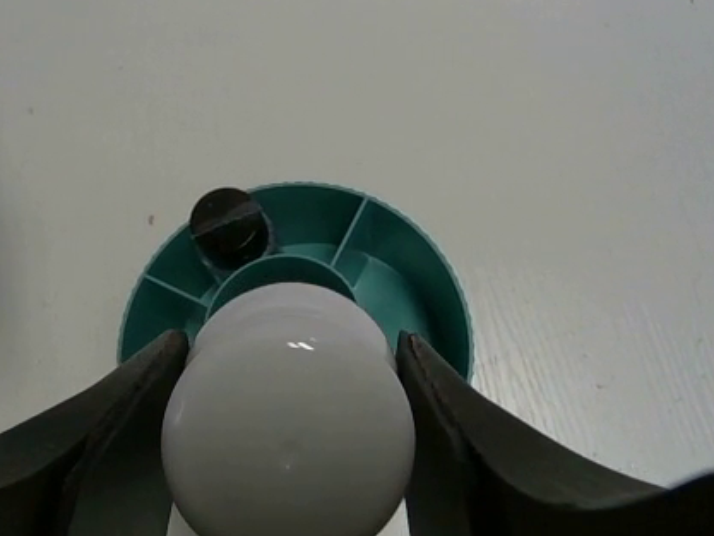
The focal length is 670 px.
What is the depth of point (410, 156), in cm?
40.6
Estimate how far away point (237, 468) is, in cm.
9.5
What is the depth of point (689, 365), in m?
0.353
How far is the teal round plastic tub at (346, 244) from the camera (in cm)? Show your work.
True size ≈ 13.5 cm
Opposite edges: (147, 268), (458, 285)
Size in the image = √((458 - 147)² + (285 - 268)²) = 311 px
Depth = focal length · true size / size in the image = 670 · 13.5 / 311 = 29.1 cm
